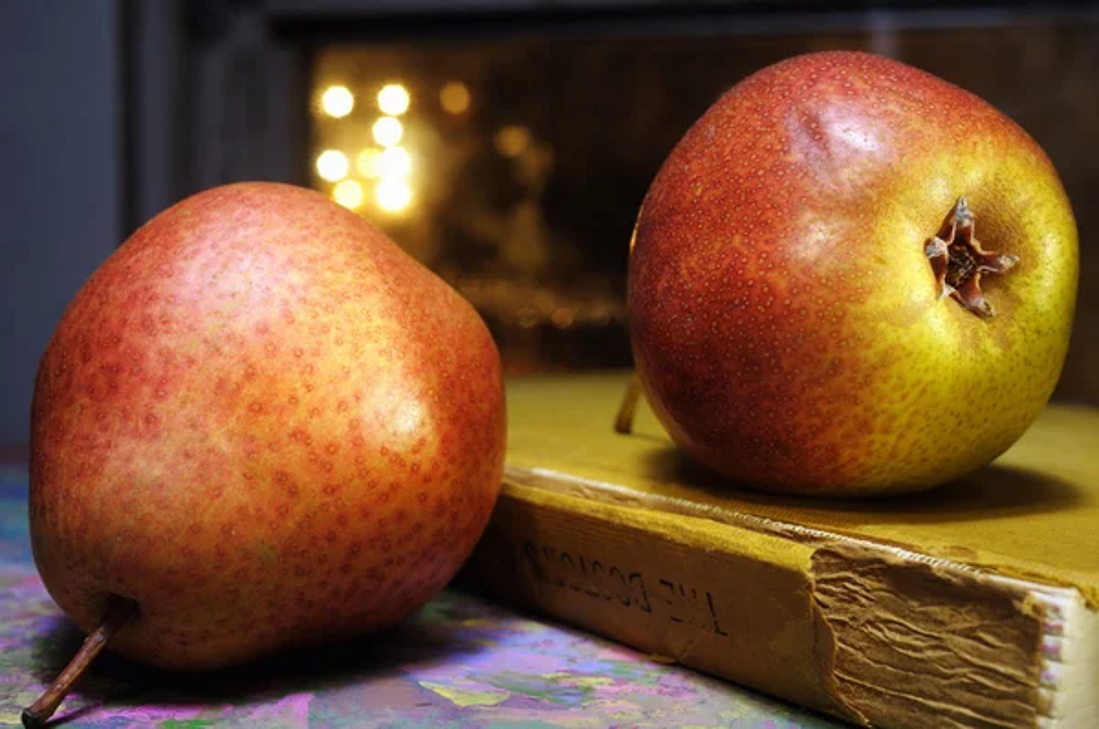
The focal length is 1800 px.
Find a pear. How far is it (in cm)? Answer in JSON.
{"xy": [257, 436], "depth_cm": 27.1}
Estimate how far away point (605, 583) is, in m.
0.31
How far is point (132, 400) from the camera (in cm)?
27.2
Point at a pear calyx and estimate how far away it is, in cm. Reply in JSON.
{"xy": [964, 261], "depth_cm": 29.5}
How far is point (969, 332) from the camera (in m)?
0.29
